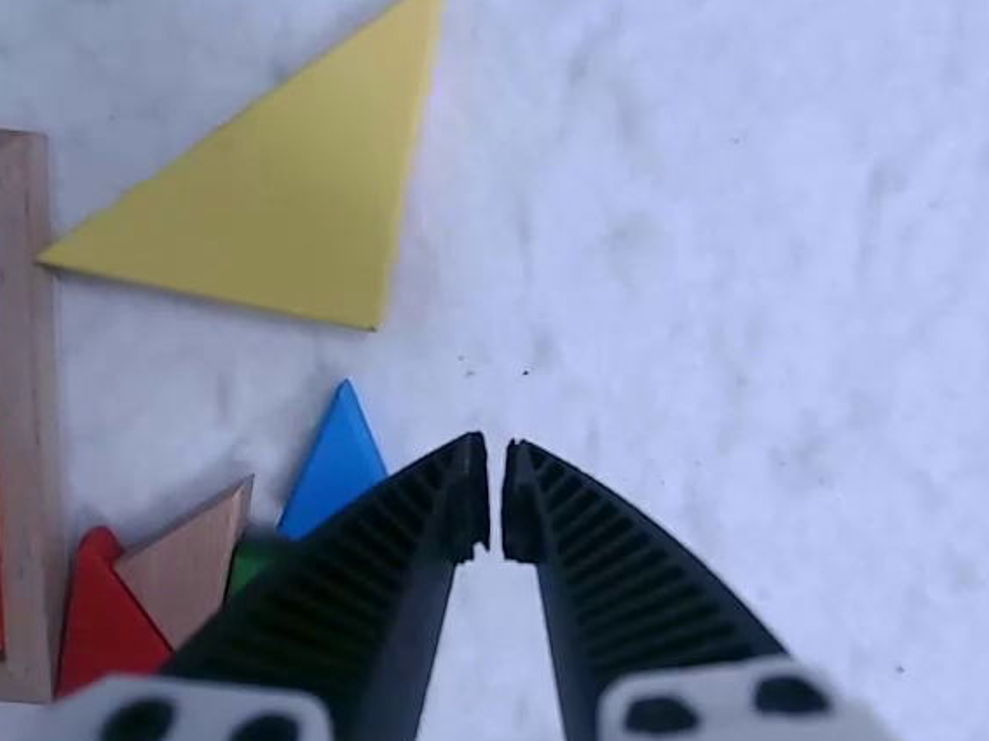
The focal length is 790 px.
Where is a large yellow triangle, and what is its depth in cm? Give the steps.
Position in the image: (274, 206)
Edge pixels: (239, 113), (382, 317)
Span in the image = sqrt((382 - 239)^2 + (317 - 113)^2) = 249 px
Real span ≈ 4.7 cm
Depth = focal length * real span / span in the image = 790 * 4.7 / 249 = 14.9 cm
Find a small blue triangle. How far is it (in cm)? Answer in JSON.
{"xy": [347, 450], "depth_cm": 16.6}
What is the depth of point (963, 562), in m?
0.174
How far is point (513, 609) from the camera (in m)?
0.177
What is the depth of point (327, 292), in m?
0.158
